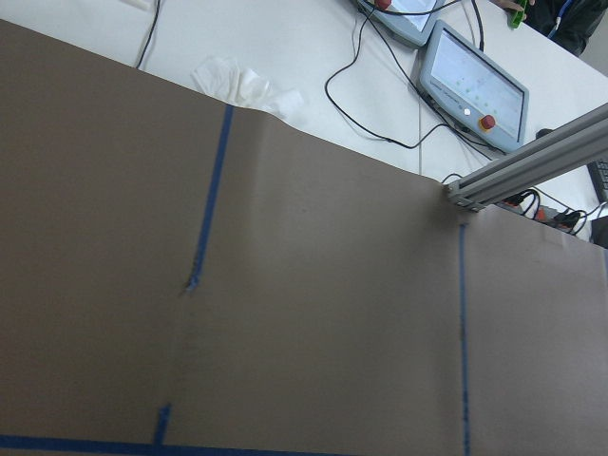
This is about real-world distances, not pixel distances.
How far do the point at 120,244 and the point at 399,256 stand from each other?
1.198 feet

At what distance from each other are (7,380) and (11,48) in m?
0.330

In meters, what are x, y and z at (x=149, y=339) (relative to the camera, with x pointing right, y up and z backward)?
(-0.153, -0.108, -0.436)

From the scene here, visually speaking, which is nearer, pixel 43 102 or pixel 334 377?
pixel 43 102

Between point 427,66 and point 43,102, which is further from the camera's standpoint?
point 427,66

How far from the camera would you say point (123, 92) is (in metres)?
0.498

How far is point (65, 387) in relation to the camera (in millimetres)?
391

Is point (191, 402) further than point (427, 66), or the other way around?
point (427, 66)

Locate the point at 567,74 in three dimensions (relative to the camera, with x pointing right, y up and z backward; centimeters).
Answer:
(74.9, 44.4, -125.2)

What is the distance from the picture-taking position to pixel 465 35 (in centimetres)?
105.8

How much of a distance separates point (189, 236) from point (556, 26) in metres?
1.457

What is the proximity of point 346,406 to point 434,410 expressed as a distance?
0.447 ft

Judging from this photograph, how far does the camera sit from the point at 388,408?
541 millimetres

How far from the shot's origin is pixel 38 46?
0.468 meters

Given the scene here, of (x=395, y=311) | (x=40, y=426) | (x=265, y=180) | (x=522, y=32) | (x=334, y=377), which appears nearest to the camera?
(x=40, y=426)

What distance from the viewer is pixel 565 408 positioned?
695mm

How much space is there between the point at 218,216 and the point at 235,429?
0.753ft

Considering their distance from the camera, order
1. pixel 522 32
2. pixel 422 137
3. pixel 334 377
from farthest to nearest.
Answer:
pixel 522 32
pixel 422 137
pixel 334 377

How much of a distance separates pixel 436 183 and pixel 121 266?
0.480 m

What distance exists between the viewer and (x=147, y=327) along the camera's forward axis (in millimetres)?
439

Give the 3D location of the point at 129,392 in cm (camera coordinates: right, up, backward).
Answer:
(-16.4, -15.2, -41.4)

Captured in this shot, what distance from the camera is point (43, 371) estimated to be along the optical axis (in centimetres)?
38.7

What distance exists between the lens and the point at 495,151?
0.971 meters
